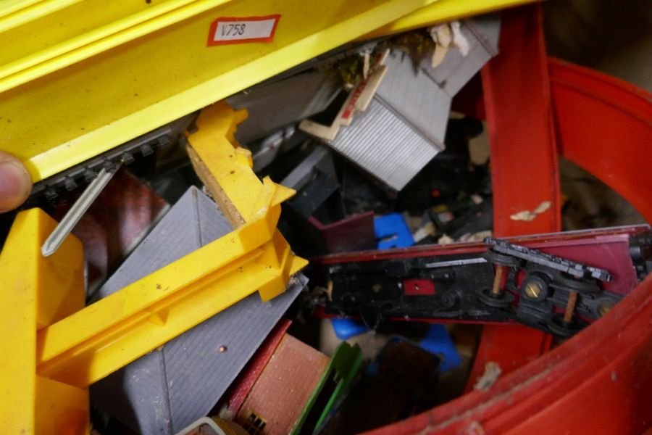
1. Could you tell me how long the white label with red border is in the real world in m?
0.025 m
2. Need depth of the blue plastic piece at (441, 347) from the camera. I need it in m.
0.337 m
